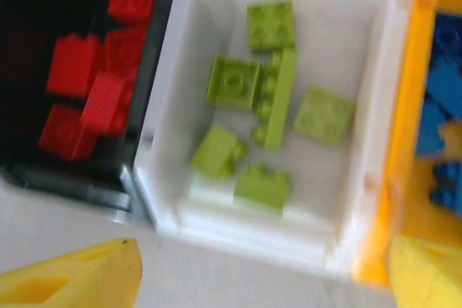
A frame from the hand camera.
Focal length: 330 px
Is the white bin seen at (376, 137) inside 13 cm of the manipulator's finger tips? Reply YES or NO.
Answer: YES
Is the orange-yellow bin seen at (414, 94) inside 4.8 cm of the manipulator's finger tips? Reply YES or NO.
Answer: NO
